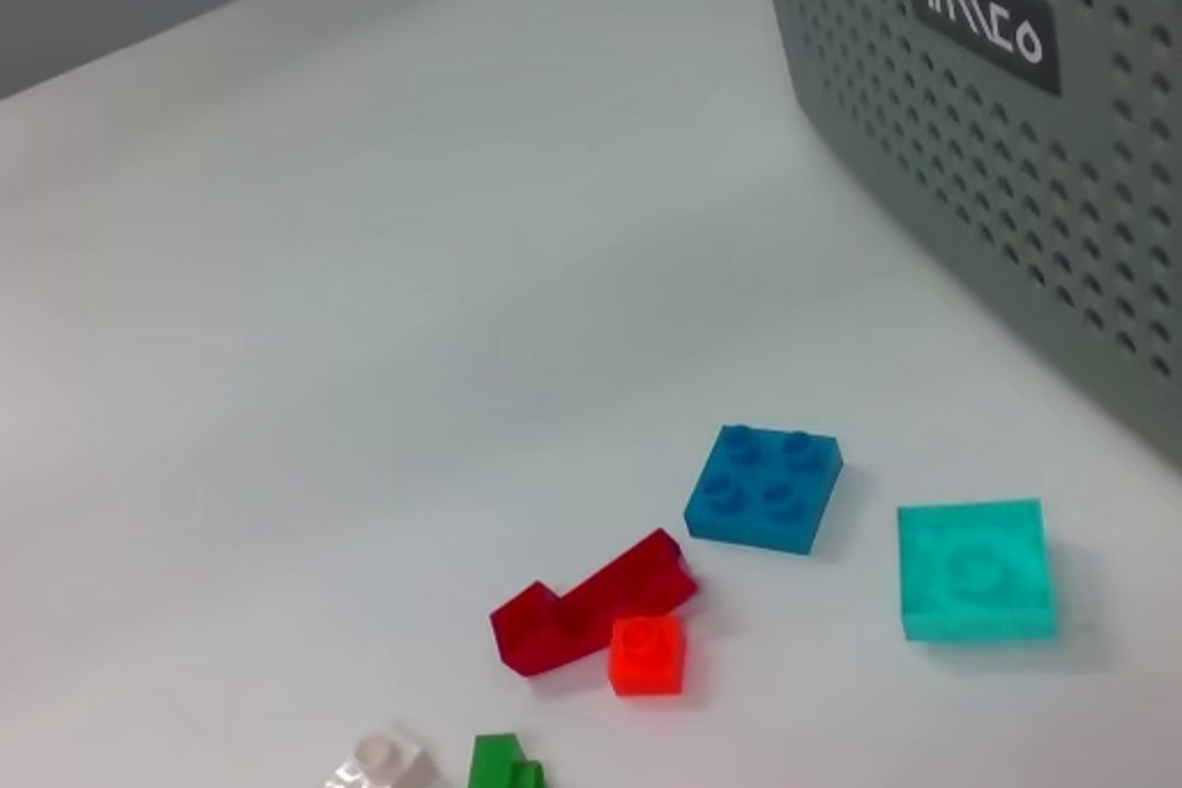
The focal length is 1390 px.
With the blue block near x=763, y=487 as the reference, the teal block near x=975, y=570 lies to the right in the picture.
The position of the blue block near x=763, y=487, relative to the bin near x=1024, y=100 in the camera's left/right, up/down and forward/back directions, is 2 in left, 3 in down and 2 in forward.
The way the bin near x=1024, y=100 must go, vertically in the frame, to land at the teal block near x=975, y=570 is down.
